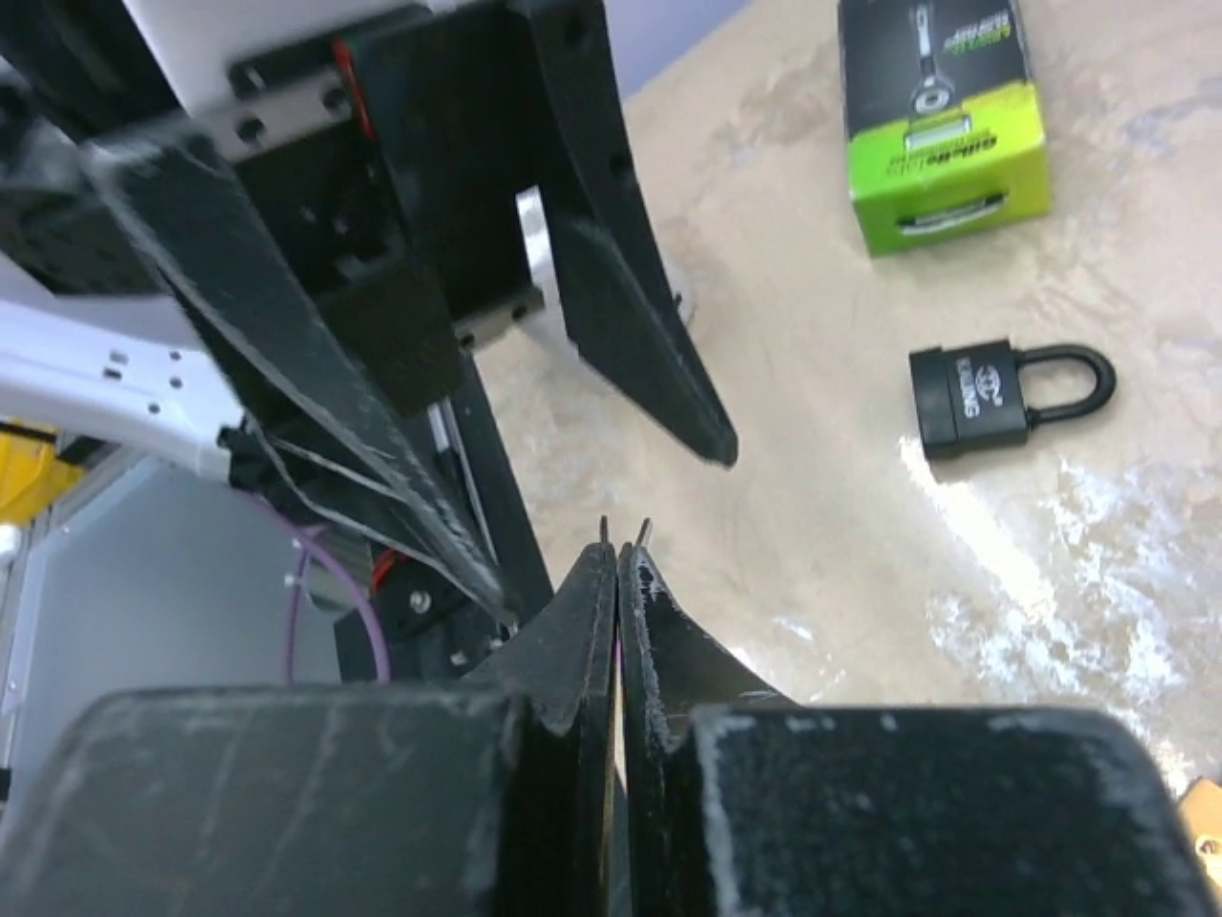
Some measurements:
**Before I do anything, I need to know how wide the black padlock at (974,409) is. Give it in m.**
0.052 meters.

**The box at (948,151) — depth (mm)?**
395 millimeters.

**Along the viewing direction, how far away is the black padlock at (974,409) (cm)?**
35.6 centimeters.

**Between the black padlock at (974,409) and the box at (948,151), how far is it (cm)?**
14.5 centimeters.

